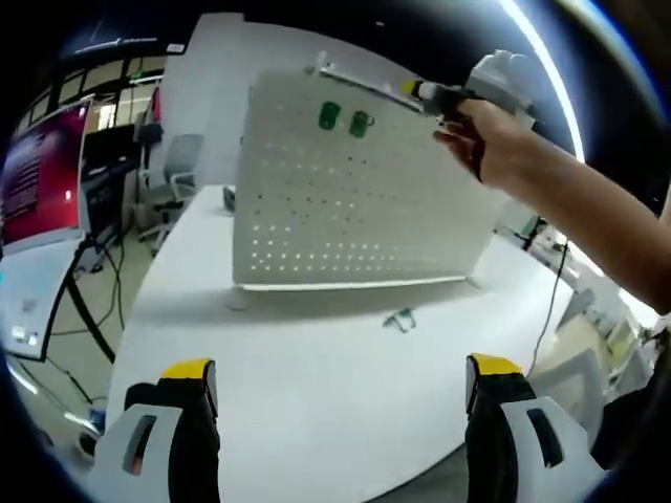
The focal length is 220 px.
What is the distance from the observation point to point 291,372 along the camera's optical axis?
270 mm

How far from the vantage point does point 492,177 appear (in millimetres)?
155

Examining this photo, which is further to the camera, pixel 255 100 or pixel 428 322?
pixel 428 322

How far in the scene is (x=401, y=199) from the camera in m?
0.41

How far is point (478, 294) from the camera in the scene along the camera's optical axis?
0.58 meters

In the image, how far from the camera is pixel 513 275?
0.84 m

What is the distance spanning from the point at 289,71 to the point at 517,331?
0.76 metres

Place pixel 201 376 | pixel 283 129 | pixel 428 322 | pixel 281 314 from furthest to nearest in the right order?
pixel 428 322 > pixel 281 314 > pixel 283 129 > pixel 201 376

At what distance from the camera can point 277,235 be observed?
35.6cm

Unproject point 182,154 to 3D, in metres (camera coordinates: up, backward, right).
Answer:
(0.939, -1.517, -1.429)

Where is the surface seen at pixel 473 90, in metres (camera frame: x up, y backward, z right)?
(0.169, -0.147, 0.136)

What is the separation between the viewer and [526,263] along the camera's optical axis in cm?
114.3

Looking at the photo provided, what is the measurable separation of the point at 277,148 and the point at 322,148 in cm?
6.7

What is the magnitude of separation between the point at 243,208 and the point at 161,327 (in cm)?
23.3

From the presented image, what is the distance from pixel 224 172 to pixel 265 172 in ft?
8.02

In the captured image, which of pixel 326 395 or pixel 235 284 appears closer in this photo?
pixel 326 395

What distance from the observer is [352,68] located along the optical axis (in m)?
2.09

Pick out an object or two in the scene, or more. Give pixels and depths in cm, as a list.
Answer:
- worktop [314,367]: 28.6 cm
- plate [356,200]: 37.4 cm
